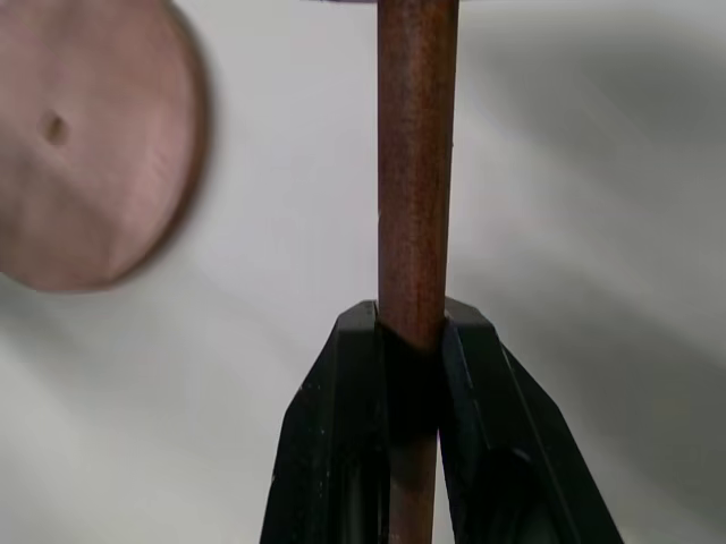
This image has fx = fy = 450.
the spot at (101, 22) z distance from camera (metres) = 0.189
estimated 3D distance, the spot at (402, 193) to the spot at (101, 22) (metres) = 0.189
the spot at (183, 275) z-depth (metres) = 0.194
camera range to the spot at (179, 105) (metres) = 0.181
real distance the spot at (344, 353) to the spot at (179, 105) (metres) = 0.152
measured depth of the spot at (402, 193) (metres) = 0.074
